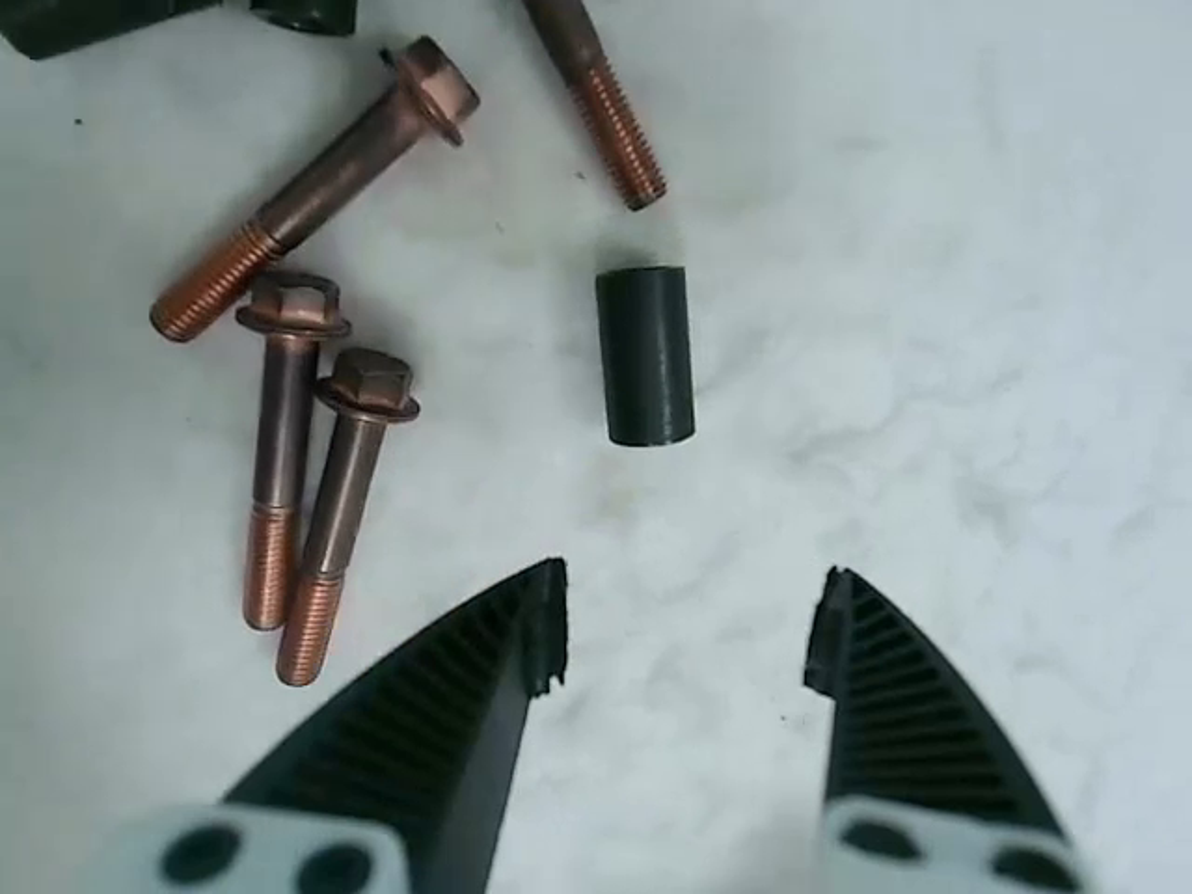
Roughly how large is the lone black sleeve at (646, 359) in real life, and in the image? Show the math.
Actual size ≈ 3.4 cm
Edges: (638, 267), (654, 445)
Apparent size = √((654 − 638)² + (445 − 267)²) = 179 px
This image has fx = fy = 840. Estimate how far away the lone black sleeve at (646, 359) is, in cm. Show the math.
Distance = focal length × actual size ÷ apparent size = 840 × 3.4 ÷ 179 = 16.0 cm
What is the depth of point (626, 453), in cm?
18.2
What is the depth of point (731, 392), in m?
0.180
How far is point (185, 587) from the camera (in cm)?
18.1
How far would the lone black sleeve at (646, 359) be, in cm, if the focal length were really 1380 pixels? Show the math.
Distance = focal length × actual size ÷ apparent size = 1380 × 3.4 ÷ 179 = 26.2 cm
